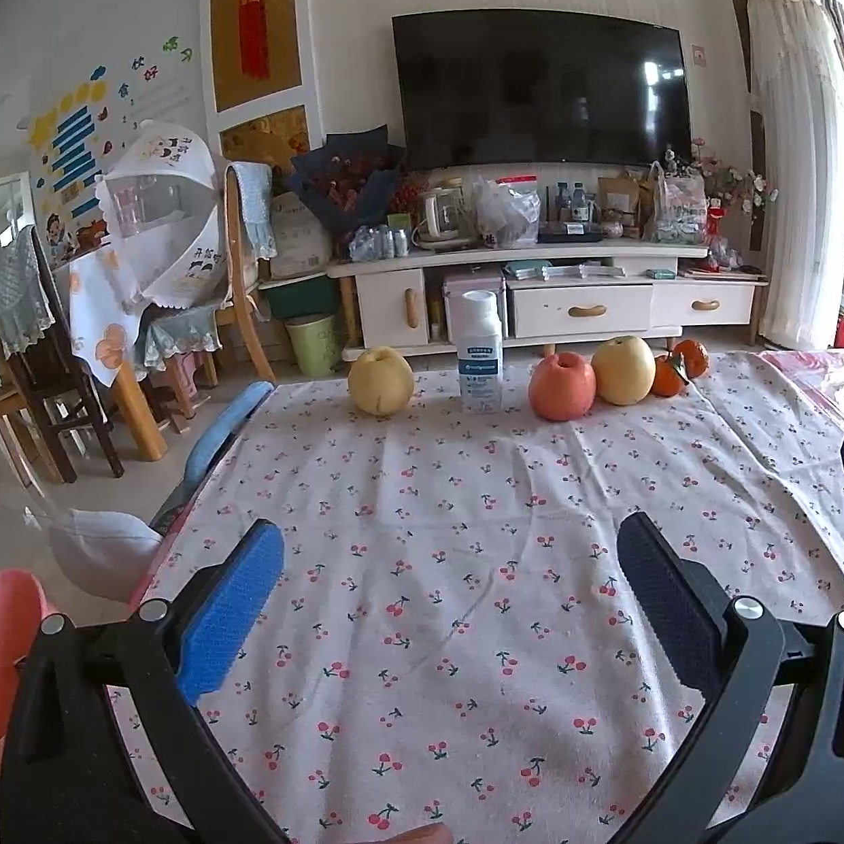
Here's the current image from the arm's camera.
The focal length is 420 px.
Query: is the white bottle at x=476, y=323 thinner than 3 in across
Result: Yes
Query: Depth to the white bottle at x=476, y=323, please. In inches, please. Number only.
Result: 17.1
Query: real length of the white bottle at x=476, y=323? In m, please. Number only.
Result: 0.139
